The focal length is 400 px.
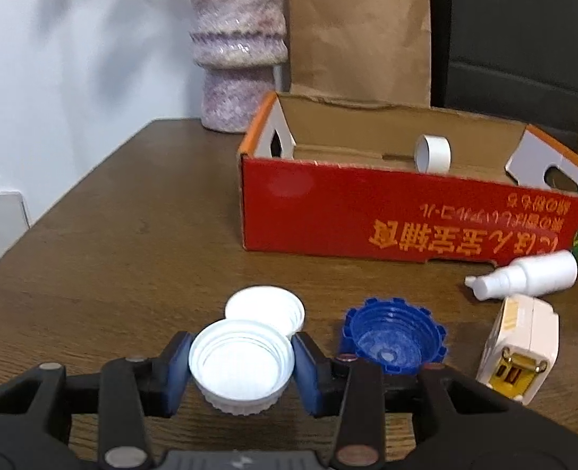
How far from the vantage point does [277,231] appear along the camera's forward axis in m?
0.270

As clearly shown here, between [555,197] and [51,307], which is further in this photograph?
[555,197]

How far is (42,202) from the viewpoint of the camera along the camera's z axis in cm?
72.7

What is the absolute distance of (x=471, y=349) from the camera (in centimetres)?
20.6

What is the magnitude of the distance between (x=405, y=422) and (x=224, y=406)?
0.090 meters

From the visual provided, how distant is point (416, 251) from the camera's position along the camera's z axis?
27.1 centimetres

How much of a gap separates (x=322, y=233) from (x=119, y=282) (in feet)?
0.461

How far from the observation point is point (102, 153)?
67.2 cm

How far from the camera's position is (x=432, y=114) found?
43.7 centimetres

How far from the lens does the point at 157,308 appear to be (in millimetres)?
225

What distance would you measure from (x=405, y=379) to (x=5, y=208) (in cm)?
91.7

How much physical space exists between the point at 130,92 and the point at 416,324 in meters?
0.611

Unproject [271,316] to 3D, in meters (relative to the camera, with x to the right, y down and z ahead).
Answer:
(-0.009, 0.042, 0.201)

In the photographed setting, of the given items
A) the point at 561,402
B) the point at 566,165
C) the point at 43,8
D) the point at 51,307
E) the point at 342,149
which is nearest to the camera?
the point at 561,402

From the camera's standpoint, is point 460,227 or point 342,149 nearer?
point 460,227

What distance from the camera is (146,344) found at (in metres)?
0.199

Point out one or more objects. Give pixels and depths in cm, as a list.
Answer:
- white jar lid (240, 370): 13.4 cm
- white spray bottle (527, 275): 23.1 cm
- blue ridged cap (394, 341): 19.1 cm
- cream charger block (519, 349): 15.4 cm
- red cardboard box (421, 224): 25.9 cm
- white tape roll (433, 152): 39.5 cm

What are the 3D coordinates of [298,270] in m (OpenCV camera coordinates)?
(0.006, 0.024, 0.265)
